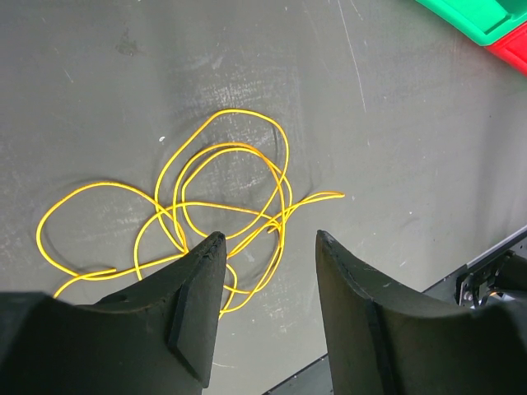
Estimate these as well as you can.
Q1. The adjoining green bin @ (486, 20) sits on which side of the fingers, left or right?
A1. Right

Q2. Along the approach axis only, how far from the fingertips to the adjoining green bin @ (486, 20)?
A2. 20.3 cm

